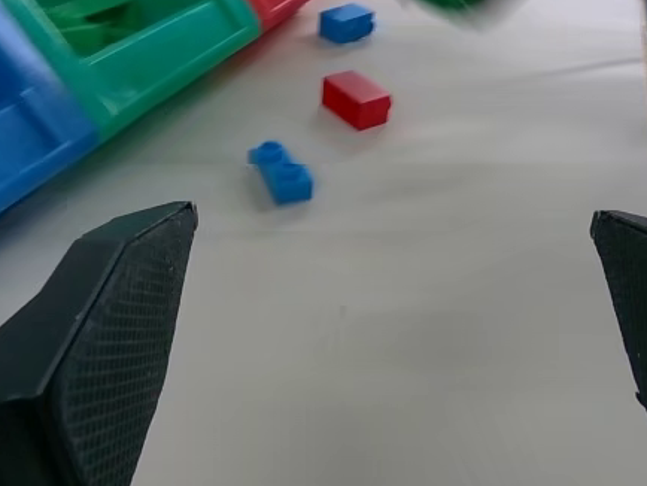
the small blue block seen at x=288, y=179 breadth: 15 mm.
